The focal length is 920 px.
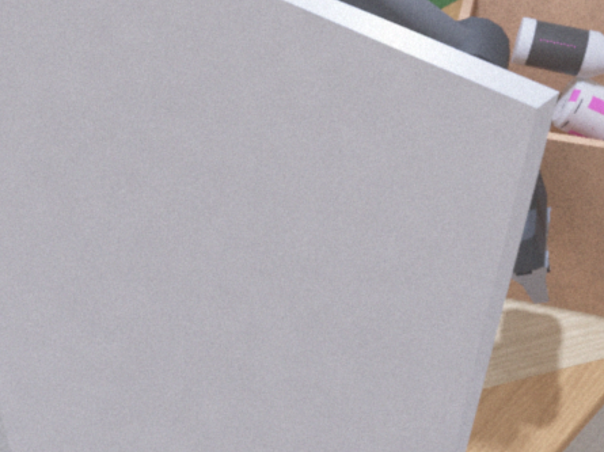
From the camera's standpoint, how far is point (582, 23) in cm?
126.1

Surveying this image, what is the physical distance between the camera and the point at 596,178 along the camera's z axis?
37.49 inches

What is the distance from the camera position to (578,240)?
1.004 m

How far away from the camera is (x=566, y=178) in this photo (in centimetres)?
96.0

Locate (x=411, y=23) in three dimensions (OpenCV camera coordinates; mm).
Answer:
(93, -172, 791)

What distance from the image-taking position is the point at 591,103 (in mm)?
1170

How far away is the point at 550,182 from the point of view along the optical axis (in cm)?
96.8

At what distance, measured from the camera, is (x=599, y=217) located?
3.216ft

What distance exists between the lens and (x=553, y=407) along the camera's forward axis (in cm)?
95.3

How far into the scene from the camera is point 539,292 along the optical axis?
0.935m
